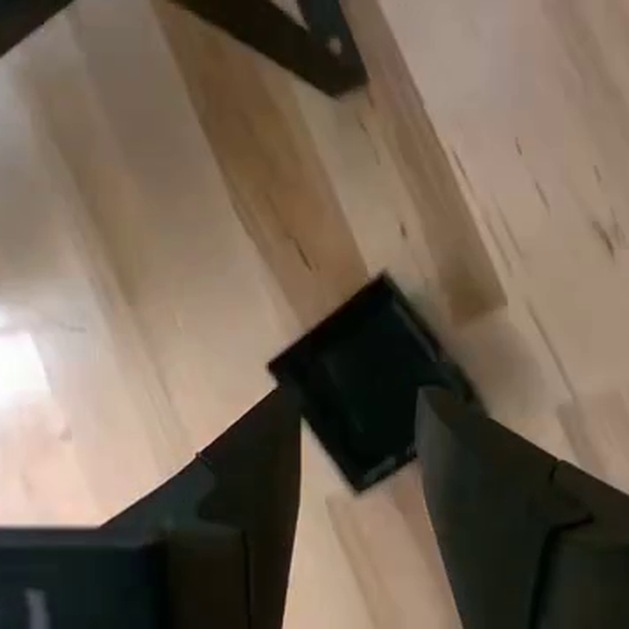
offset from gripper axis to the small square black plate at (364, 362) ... right by 0.4 in, down by 1.6 in
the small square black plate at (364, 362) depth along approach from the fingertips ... 4.5 in
